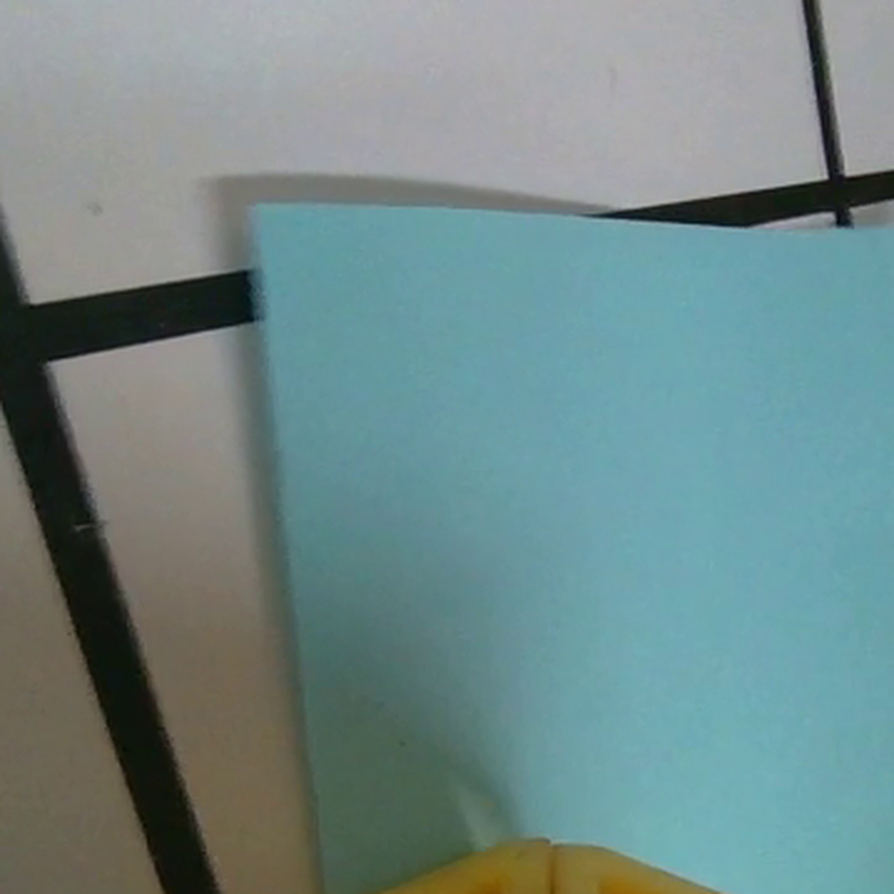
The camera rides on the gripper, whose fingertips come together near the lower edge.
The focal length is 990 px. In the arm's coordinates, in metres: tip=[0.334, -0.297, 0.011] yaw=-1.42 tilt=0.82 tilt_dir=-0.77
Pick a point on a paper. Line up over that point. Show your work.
Paper: at (626, 484)
Going straight down, the gripper lands at: (526, 884)
Offset right in the picture ≈ 0.013 m
Offset up in the picture ≈ 0.039 m
Picture right, in the arm's axes = (cos(yaw), sin(yaw)) = (cos(-1.42), sin(-1.42)) = (0.150, -0.989)
Picture up, in the arm's axes = (-sin(yaw), cos(yaw)) = (0.989, 0.150)
Move = offset right · picture right + offset up · picture up = 0.013 · (0.150, -0.989) + 0.039 · (0.989, 0.150) = (0.041, -0.007) m
Target = tip + move = (0.334, -0.297) + (0.041, -0.007) = (0.375, -0.304) m
Length of the move = √(0.041² + (-0.007)²) = 0.042 m
Lined up before moving (within 0.02 m)? 0.042 ≥ 0.02, so no
